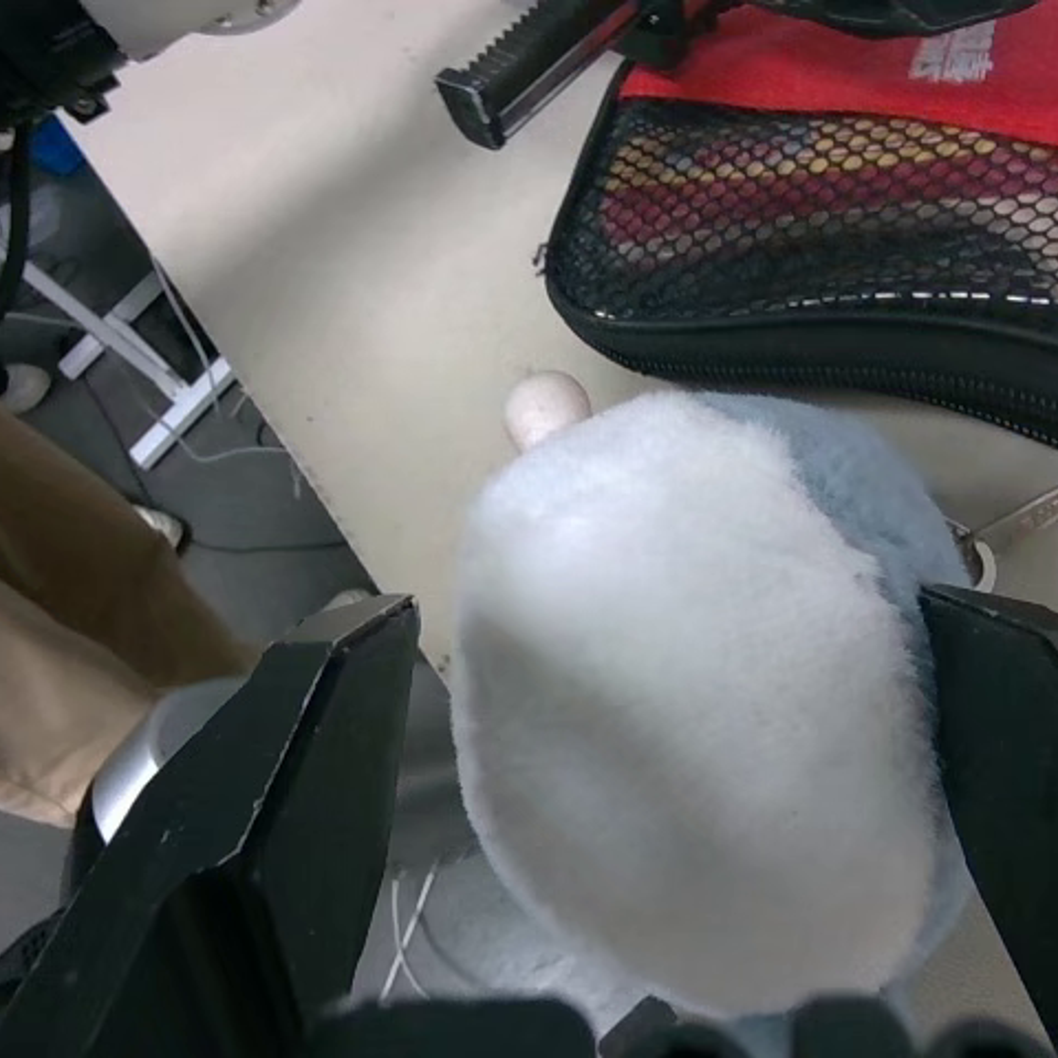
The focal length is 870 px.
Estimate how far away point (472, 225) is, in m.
0.251
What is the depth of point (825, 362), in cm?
16.8
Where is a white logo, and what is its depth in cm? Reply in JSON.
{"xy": [955, 56], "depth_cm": 18.0}
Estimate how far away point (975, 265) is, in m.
0.157
